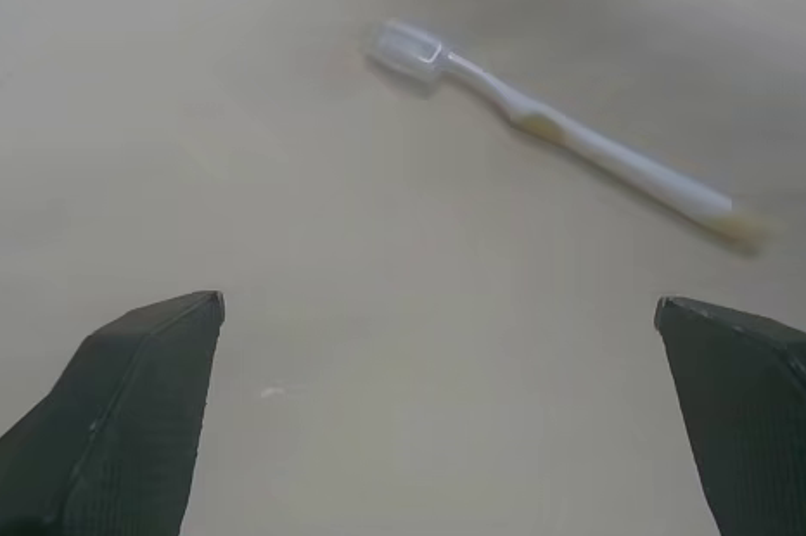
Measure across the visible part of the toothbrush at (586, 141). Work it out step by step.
Real size: about 18.8 cm
Edge pixels: (373, 33), (765, 232)
Apparent size = sqrt((765 - 373)^2 + (232 - 33)^2) = 440 px
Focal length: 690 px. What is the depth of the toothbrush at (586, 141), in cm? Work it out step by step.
Distance = focal length * real size / apparent size = 690 * 18.8 / 440 = 29.5 cm
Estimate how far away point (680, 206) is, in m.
0.274
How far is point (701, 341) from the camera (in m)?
0.090
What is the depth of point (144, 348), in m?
0.073
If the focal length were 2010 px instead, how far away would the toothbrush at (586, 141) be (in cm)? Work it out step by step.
Distance = focal length * real size / apparent size = 2010 * 18.8 / 440 = 85.9 cm
